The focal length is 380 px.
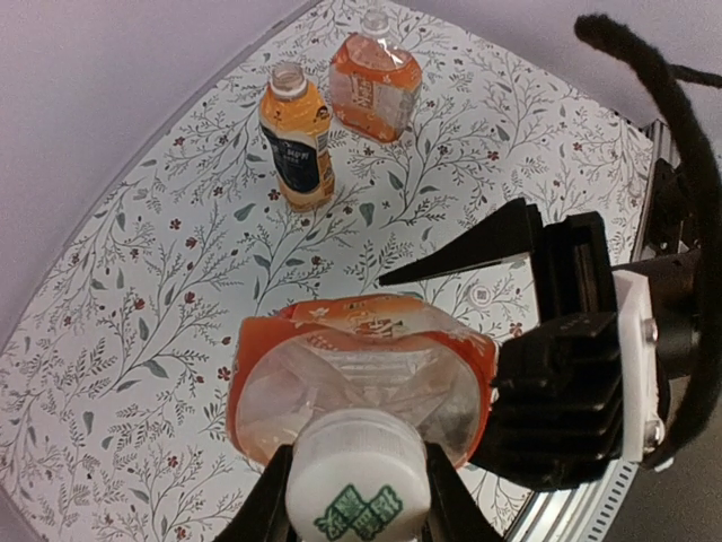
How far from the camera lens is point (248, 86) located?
1.854 ft

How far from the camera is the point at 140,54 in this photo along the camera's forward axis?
43.2cm

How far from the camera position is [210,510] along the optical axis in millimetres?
359

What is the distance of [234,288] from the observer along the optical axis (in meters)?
0.450

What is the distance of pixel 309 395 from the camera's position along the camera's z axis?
0.114m

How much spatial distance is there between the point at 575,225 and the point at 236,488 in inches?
16.48

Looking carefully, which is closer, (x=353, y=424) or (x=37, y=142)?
(x=353, y=424)

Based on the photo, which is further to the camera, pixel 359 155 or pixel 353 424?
pixel 359 155

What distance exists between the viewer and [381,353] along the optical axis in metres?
0.118

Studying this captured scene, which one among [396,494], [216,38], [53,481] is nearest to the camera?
[396,494]

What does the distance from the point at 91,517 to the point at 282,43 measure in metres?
0.799

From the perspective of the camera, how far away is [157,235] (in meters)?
0.474

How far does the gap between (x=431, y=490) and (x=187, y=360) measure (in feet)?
1.364

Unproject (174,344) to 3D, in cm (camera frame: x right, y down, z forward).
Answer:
(-22.2, 9.6, 42.5)

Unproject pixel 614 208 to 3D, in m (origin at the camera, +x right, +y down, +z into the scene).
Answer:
(0.392, -0.088, 0.495)

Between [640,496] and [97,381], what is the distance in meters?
0.731

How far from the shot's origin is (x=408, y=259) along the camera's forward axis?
0.464 meters
